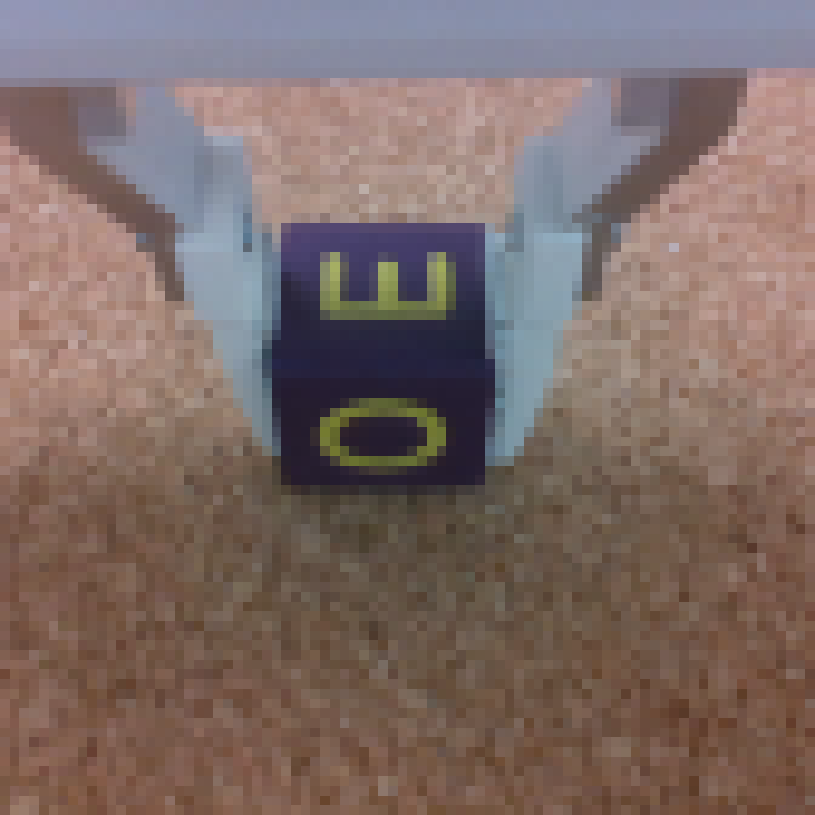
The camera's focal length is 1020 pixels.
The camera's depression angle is 51°.
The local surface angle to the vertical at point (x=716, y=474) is 90°.
